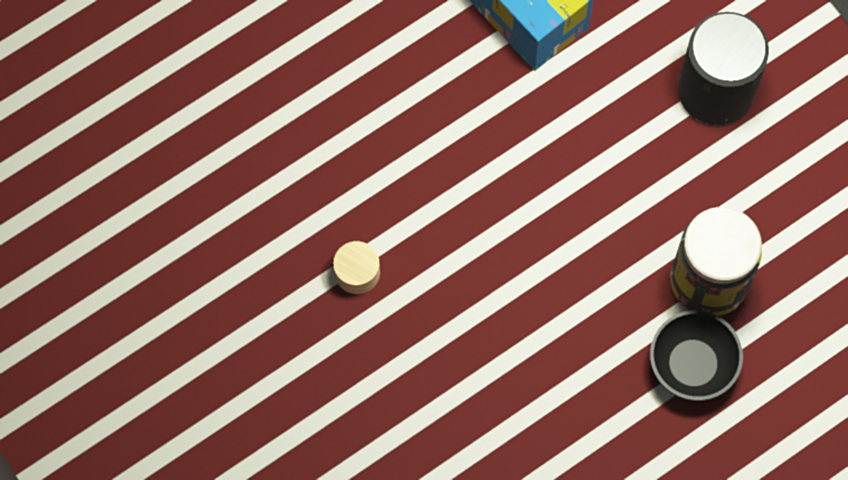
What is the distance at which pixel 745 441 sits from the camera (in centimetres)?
212.8

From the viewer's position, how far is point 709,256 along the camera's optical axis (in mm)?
2062

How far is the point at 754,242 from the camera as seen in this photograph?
2066 mm

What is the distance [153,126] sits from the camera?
2227 mm

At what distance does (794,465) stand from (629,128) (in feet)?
1.176

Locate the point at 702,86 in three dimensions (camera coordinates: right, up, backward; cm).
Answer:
(25.7, 14.2, -214.4)

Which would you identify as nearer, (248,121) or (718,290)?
(718,290)

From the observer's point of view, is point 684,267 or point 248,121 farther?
point 248,121

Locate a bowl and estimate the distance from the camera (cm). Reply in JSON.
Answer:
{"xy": [696, 355], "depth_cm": 214.9}

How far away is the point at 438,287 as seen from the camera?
2175 mm

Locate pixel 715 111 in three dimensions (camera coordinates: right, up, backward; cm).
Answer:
(27.4, 12.1, -218.4)

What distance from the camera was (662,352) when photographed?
2.144 meters

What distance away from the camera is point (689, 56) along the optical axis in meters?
2.132

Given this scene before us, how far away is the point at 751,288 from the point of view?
2.173 m

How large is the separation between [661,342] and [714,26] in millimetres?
295

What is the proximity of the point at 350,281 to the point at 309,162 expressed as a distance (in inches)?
5.41

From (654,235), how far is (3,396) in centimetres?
62.6

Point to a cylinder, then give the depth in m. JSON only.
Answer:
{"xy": [356, 267], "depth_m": 2.151}
